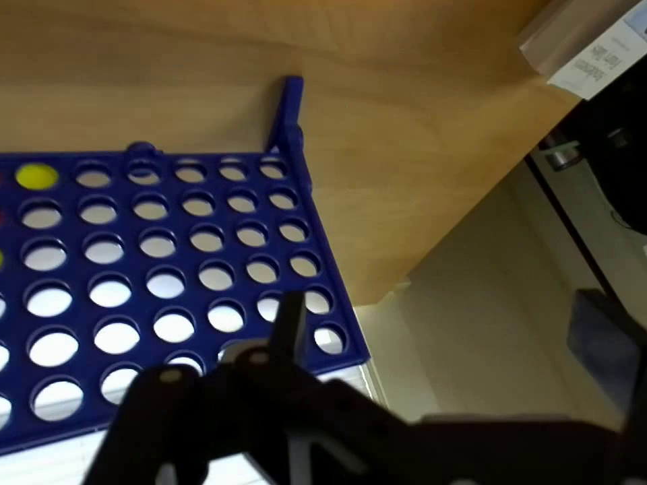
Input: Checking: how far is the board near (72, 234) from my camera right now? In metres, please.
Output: 0.34 m or so.
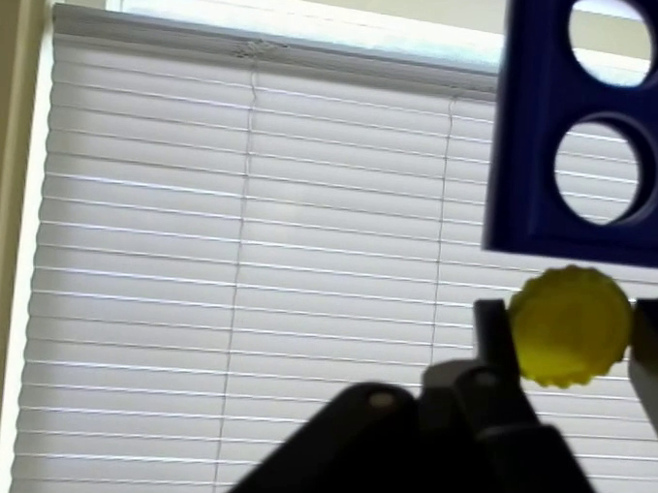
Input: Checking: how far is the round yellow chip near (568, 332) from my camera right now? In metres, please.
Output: 0.16 m or so.
